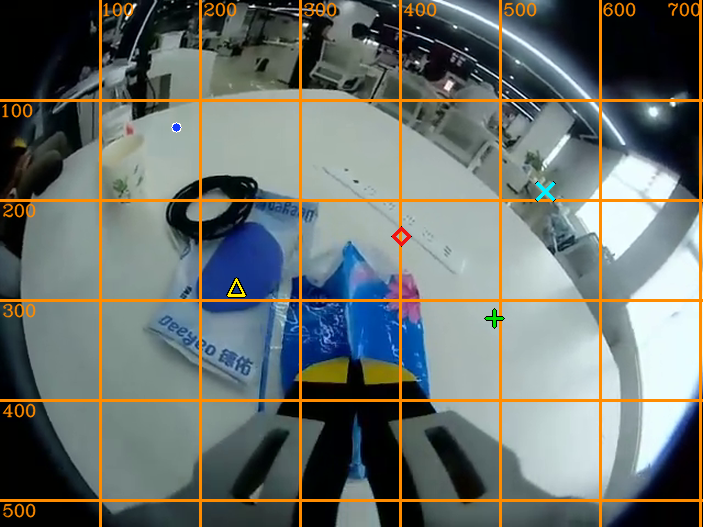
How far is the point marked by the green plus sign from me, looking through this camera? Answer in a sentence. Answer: I'd say 32.2 cm.
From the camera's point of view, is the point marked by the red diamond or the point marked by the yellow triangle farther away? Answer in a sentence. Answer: I think the point marked by the red diamond.
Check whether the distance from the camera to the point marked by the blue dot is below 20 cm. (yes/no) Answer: No
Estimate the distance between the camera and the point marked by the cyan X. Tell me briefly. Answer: Estimated at 213.1 cm.
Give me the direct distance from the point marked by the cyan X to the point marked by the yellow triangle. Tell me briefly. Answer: Approximately 329.9 cm.
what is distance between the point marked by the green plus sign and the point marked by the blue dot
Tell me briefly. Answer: ~70.3 cm
